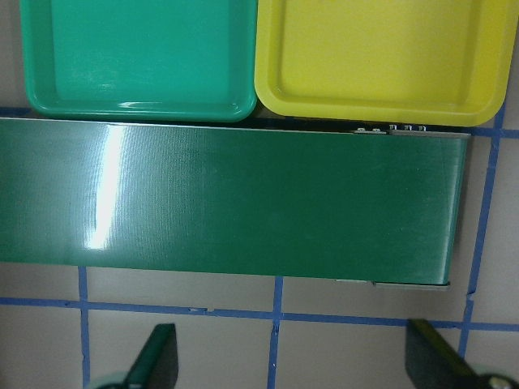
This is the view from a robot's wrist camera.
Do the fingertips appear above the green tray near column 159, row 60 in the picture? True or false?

false

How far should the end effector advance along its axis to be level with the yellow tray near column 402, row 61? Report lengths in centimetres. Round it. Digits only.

28

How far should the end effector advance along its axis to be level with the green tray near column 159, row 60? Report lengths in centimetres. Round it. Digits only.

28

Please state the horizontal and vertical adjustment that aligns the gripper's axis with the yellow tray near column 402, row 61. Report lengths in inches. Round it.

right 6, up 7

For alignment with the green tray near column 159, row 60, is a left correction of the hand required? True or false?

true

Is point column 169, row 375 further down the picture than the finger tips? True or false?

true

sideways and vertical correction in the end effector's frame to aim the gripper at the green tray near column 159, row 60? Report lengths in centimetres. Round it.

left 13, up 18

